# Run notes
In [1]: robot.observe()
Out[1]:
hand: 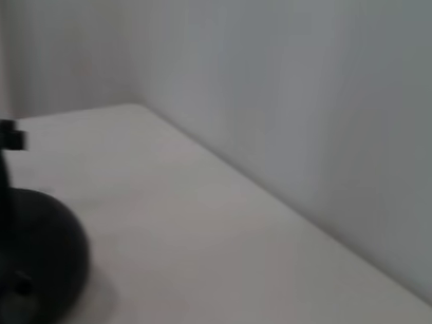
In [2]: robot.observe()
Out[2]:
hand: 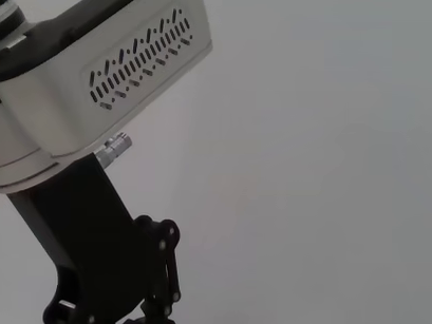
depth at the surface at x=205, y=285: 550 mm.
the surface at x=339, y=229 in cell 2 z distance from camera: 473 mm.
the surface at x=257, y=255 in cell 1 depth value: 583 mm.
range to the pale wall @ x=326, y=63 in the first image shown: 576 mm.
